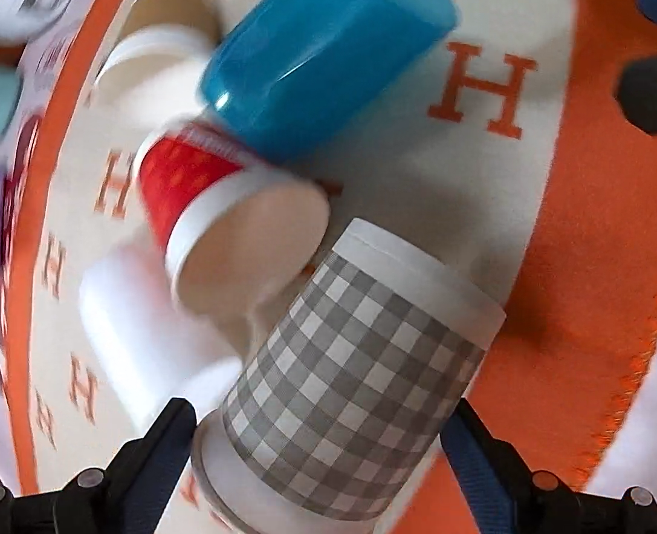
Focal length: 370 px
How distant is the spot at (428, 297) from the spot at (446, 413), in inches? about 1.4 inches
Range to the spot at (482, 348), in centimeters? about 9.1 centimeters
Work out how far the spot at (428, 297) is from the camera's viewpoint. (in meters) about 0.083 meters
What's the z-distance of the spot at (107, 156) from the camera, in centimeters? about 24.4 centimeters
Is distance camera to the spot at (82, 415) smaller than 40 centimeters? yes
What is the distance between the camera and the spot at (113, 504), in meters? about 0.055 meters
